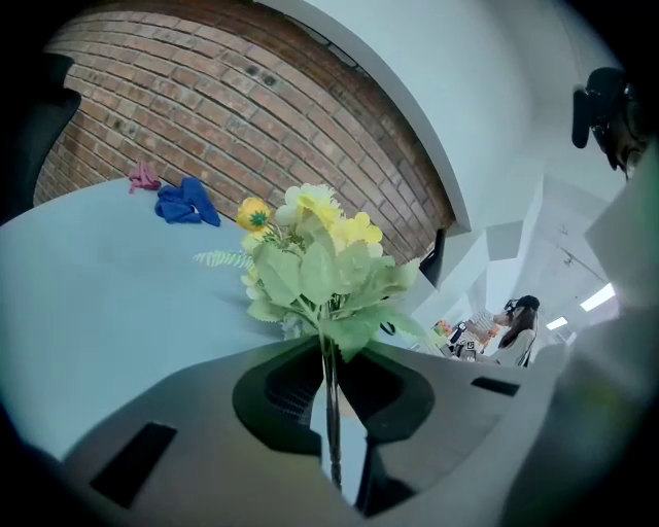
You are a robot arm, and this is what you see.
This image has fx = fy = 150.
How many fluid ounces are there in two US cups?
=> 16 US fluid ounces
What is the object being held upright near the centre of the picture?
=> A bunch of artificial-looking flowers
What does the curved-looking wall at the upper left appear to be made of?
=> Brick
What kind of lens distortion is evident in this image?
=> Strong fisheye distortion with dark corners
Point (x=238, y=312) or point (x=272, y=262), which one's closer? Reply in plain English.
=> That's point (x=272, y=262).
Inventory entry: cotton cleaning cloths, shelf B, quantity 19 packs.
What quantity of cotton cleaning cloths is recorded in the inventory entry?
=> The entry records 19 packs of cotton cleaning cloths.
